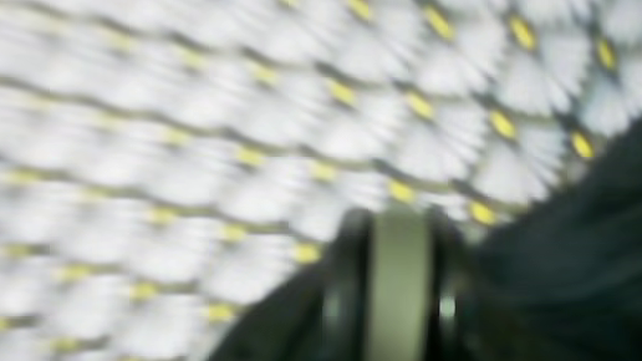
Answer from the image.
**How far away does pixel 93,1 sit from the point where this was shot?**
Approximately 24.7 cm.

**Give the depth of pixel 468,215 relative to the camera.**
Approximately 21.1 cm.

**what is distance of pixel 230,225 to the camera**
Approximately 23.0 cm.

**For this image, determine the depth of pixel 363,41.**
Approximately 22.5 cm.

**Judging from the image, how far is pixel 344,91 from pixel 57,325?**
Approximately 12.8 cm.

